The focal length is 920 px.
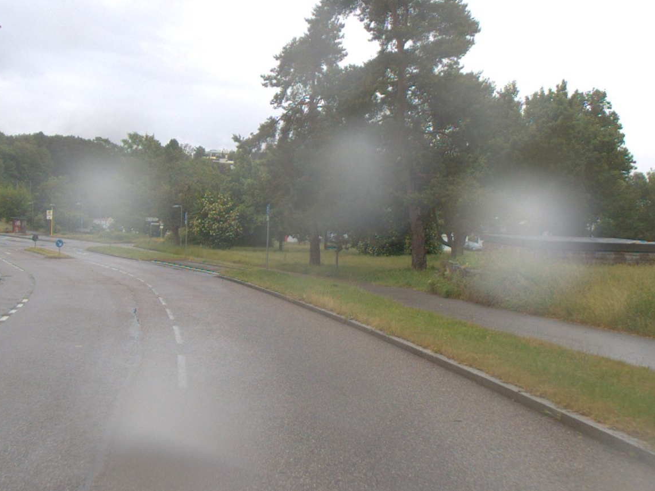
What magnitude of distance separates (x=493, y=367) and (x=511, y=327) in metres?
5.59

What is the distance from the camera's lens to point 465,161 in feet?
138

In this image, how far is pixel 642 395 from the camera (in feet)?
28.0

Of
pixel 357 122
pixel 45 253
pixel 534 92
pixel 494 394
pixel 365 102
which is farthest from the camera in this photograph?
pixel 45 253

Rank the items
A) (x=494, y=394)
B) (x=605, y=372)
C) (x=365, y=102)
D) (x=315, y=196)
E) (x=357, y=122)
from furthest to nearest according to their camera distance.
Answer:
1. (x=315, y=196)
2. (x=357, y=122)
3. (x=365, y=102)
4. (x=605, y=372)
5. (x=494, y=394)

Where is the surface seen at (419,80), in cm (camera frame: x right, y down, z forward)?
(359, -615, 3606)

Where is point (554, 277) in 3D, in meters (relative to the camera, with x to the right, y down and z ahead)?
(5.33, 0.71, 21.92)

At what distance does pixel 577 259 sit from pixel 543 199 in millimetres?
21141

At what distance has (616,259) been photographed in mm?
25574

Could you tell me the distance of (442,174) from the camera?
131ft

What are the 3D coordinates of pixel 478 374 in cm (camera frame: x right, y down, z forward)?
(179, 145, 1102)

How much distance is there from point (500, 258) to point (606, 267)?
2.75m

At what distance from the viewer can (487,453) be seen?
276 inches

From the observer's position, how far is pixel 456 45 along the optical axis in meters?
36.4

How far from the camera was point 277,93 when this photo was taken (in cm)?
5082

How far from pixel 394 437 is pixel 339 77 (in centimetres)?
3863

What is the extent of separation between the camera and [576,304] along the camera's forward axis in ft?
61.9

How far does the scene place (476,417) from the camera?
842 centimetres

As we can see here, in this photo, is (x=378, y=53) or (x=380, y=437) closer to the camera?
(x=380, y=437)

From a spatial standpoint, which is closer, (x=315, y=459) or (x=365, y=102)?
(x=315, y=459)

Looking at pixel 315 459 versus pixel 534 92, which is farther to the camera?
pixel 534 92

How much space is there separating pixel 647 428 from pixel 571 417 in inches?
42.0

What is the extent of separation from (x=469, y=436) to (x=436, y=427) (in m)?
0.43
